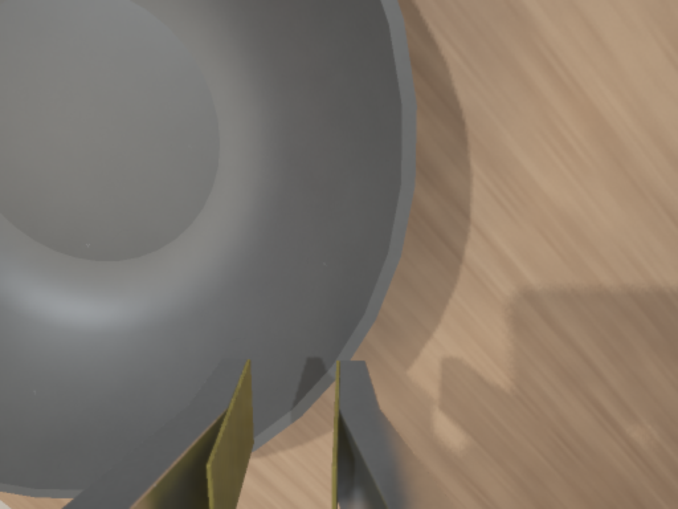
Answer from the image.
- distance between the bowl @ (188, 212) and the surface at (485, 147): 0.091 meters
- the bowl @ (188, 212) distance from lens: 0.166 meters
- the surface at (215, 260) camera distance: 0.168 meters
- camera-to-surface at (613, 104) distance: 0.153 meters
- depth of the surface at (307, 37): 0.132 meters
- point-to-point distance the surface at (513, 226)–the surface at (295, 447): 0.109 meters
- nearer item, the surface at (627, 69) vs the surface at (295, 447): the surface at (627, 69)
